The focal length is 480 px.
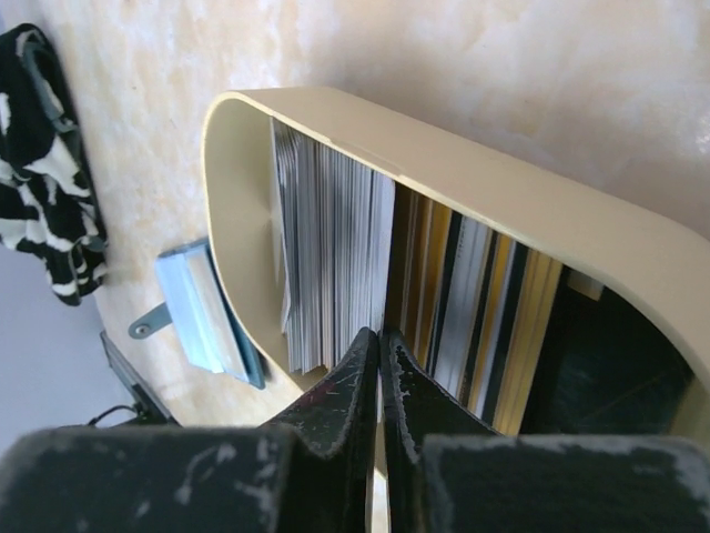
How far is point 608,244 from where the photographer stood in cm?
8.1

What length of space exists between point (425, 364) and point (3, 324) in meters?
0.922

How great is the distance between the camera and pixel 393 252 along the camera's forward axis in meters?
0.149

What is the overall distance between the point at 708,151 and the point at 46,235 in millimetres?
667

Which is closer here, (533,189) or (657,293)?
(657,293)

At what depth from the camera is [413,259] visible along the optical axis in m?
0.143

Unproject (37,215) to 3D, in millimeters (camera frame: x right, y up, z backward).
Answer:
(-382, 61, -607)

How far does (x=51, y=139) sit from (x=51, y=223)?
10.5 cm

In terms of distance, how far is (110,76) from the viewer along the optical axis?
39.9cm

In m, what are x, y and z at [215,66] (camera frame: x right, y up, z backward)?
(-0.071, 0.103, -0.253)

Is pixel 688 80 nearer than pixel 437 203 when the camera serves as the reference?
Yes

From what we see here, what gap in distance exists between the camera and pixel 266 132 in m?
0.182

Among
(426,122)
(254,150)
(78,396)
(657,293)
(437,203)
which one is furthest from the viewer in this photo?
(78,396)

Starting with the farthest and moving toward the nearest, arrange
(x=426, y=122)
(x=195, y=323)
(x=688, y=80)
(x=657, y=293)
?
(x=195, y=323), (x=426, y=122), (x=688, y=80), (x=657, y=293)

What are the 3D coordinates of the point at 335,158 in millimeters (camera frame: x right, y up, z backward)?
(-6, 34, -153)

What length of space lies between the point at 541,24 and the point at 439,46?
3.4 cm

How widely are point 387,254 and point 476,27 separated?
6.7 cm

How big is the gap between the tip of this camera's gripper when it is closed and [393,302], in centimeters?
1.2

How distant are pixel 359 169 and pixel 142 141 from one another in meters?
0.301

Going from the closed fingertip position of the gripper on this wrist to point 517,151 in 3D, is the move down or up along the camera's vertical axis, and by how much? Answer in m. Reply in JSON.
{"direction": "up", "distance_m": 0.053}

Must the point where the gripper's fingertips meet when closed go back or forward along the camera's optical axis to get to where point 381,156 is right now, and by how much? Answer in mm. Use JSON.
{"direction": "back", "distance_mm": 38}

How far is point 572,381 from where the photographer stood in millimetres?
117

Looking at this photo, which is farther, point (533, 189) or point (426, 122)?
point (426, 122)

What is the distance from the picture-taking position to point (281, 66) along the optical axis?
0.676ft

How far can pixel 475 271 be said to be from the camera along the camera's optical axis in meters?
0.127

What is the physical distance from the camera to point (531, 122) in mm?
123

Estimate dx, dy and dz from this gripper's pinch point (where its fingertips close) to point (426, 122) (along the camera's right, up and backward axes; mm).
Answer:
(15, 67, -3)
